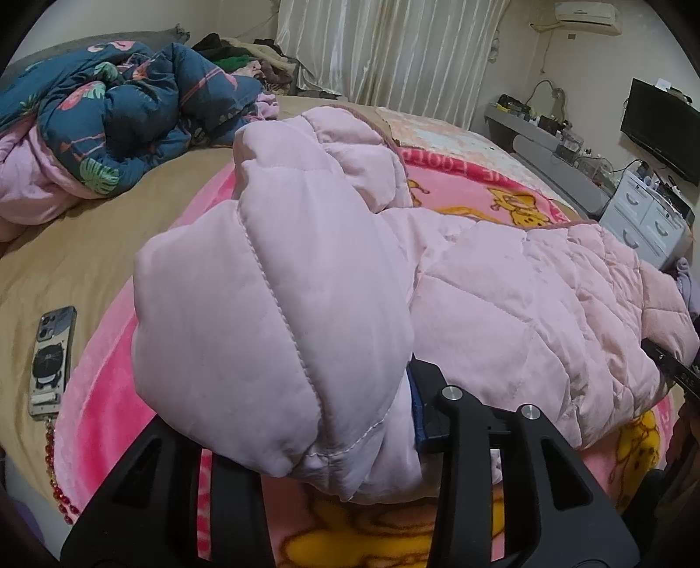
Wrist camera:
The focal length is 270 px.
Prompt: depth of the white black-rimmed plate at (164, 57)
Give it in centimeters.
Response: I can't find the white black-rimmed plate in this picture.

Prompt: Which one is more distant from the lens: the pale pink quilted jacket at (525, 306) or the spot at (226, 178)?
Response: the spot at (226, 178)

